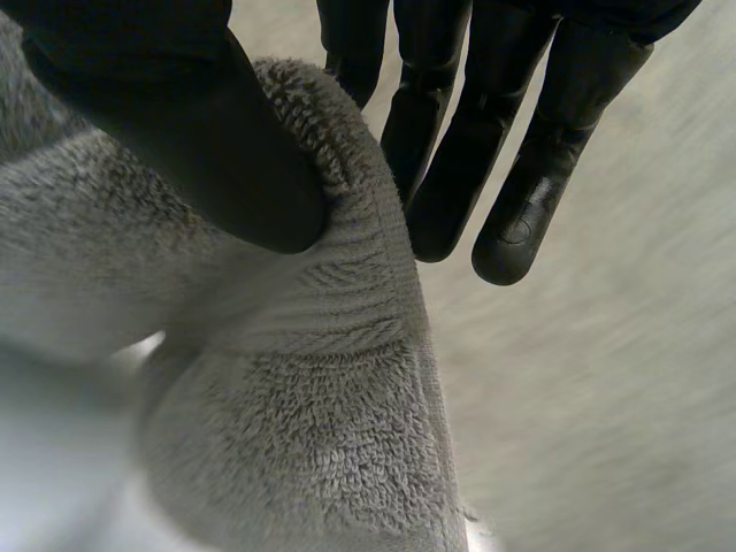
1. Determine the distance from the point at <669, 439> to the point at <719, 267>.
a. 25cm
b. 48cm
a
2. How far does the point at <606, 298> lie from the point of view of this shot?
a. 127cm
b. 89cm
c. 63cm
c
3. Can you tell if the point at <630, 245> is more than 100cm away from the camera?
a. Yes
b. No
b
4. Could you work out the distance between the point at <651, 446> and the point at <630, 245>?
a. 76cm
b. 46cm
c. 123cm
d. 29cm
d
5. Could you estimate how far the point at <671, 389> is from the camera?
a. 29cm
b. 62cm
b
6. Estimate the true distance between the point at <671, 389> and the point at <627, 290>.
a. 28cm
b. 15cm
b
